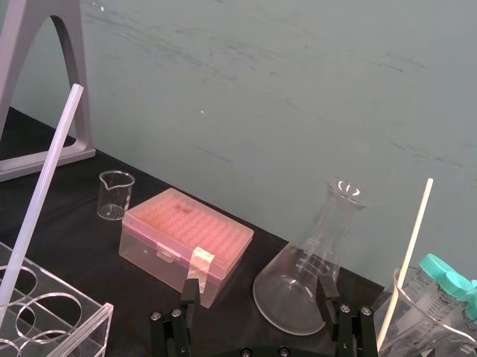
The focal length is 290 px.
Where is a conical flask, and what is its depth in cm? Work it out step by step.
Location: (285, 284)
Edges: (279, 328), (334, 178)
Size in the image = sqrt((334 - 279)^2 + (328 - 178)^2) = 160 px
Real size: about 15.6 cm
Distance from the camera = focal length * real size / size in the image = 290 * 15.6 / 160 = 28.3 cm
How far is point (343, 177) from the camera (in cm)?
63.6
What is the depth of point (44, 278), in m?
0.235
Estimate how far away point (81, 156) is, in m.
0.441
